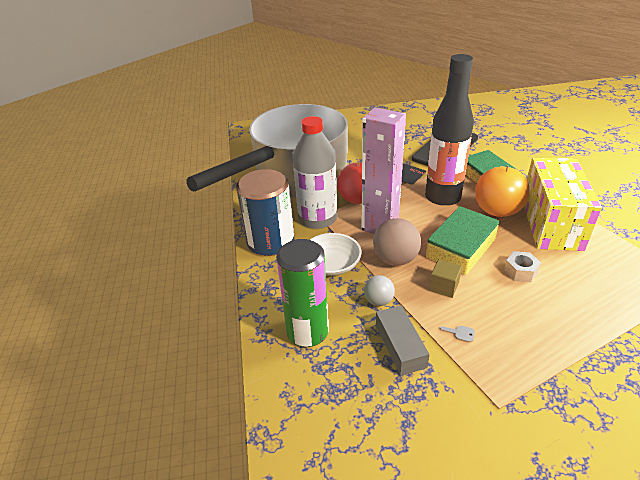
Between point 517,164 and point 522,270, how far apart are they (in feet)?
1.037

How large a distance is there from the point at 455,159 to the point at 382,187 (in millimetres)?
139

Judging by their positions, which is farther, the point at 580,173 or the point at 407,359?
the point at 580,173

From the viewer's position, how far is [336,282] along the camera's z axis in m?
0.689

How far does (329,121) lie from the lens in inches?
36.14

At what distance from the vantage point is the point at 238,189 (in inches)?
26.99

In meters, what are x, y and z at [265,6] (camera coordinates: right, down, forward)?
(-0.504, -2.157, 4.572)

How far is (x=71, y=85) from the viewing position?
12.224 feet

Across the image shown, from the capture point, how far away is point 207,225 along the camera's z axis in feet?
7.558

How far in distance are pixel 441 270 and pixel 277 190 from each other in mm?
244

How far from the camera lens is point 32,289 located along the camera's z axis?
202.5cm

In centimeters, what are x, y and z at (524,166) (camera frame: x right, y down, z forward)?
(37.0, -13.3, 89.6)

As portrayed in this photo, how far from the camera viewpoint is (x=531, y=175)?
0.765 metres

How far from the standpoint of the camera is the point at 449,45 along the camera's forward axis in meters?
3.508

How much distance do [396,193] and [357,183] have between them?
0.085m

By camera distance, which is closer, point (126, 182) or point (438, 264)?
point (438, 264)

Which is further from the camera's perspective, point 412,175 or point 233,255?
point 233,255
